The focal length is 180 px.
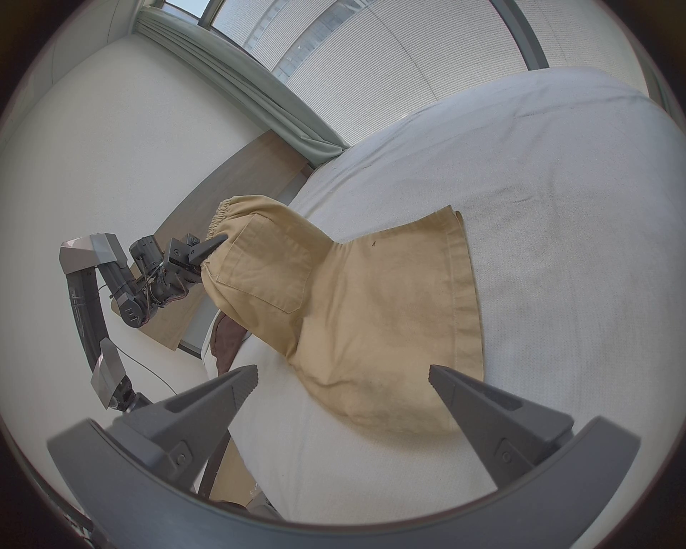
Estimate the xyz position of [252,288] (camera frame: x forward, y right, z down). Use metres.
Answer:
(0.239, -0.123, 0.017)

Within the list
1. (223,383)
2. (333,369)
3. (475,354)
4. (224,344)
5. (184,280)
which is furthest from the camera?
(224,344)

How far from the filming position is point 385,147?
1.988ft

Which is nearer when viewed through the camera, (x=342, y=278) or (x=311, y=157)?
(x=342, y=278)

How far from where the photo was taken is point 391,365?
172 millimetres

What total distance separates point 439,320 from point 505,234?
0.122 m

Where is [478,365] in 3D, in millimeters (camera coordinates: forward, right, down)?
(122, 112, 73)

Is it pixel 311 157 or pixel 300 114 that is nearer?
pixel 300 114

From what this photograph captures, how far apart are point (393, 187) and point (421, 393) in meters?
0.390

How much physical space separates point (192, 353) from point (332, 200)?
955mm

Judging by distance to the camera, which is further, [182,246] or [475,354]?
[182,246]

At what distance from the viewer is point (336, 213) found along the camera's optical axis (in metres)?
0.498

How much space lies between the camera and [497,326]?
0.127 metres

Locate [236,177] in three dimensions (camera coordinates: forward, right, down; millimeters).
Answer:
(937, -629, -590)

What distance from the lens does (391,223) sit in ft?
1.015

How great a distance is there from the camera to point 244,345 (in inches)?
16.68

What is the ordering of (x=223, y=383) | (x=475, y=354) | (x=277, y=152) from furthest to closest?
1. (x=277, y=152)
2. (x=475, y=354)
3. (x=223, y=383)

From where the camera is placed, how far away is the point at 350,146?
3.733 ft

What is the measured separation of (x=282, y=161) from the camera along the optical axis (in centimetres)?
114.5

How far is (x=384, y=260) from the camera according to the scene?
269mm

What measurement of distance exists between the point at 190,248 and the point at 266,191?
0.975 m

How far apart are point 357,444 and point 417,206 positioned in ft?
1.103

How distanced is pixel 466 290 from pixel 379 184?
1.193 feet
